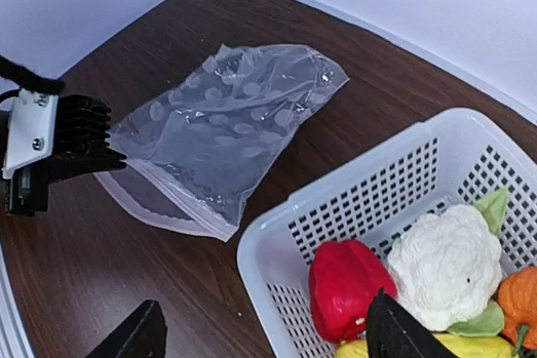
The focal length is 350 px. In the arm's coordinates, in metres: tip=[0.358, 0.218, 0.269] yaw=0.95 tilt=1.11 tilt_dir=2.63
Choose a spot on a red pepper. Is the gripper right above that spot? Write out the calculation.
Red pepper: pixel (347, 273)
Where the gripper would land: (316, 348)
Error right in the image: about 0.031 m
Error up in the image: about 0.059 m
Image right, in the arm's axes = (cos(yaw), sin(yaw)) = (cos(0.95), sin(0.95)) = (0.582, 0.813)
Image up, in the arm's axes = (-sin(yaw), cos(yaw)) = (-0.813, 0.582)
Move = error right * image right + error up * image up = 0.031 * (0.582, 0.813) + 0.059 * (-0.813, 0.582) = (-0.030, 0.060) m
Target = tip + move = (0.358, 0.218) + (-0.030, 0.060) = (0.328, 0.278) m
Distance to move = sqrt((-0.030)^2 + 0.060^2) = 0.067 m
Lined up (within 0.02 m)? 0.067 >= 0.02, so no
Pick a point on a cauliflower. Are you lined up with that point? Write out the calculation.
Cauliflower: pixel (445, 268)
Where the gripper would land: (316, 348)
Error right in the image: about 0.111 m
Error up in the image: about 0.047 m
Image right, in the arm's axes = (cos(yaw), sin(yaw)) = (cos(0.95), sin(0.95)) = (0.582, 0.813)
Image up, in the arm's axes = (-sin(yaw), cos(yaw)) = (-0.813, 0.582)
Move = error right * image right + error up * image up = 0.111 * (0.582, 0.813) + 0.047 * (-0.813, 0.582) = (0.026, 0.118) m
Target = tip + move = (0.358, 0.218) + (0.026, 0.118) = (0.384, 0.336) m
Distance to move = sqrt(0.026^2 + 0.118^2) = 0.121 m
Lined up (within 0.02 m)? 0.121 >= 0.02, so no
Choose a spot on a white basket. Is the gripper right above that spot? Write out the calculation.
White basket: pixel (452, 158)
Where the gripper would land: (316, 348)
Error right in the image: about 0.154 m
Error up in the image: about 0.159 m
Image right, in the arm's axes = (cos(yaw), sin(yaw)) = (cos(0.95), sin(0.95)) = (0.582, 0.813)
Image up, in the arm's axes = (-sin(yaw), cos(yaw)) = (-0.813, 0.582)
Move = error right * image right + error up * image up = 0.154 * (0.582, 0.813) + 0.159 * (-0.813, 0.582) = (-0.040, 0.218) m
Target = tip + move = (0.358, 0.218) + (-0.040, 0.218) = (0.318, 0.436) m
Distance to move = sqrt((-0.040)^2 + 0.218^2) = 0.222 m
Lined up (within 0.02 m)? 0.222 >= 0.02, so no
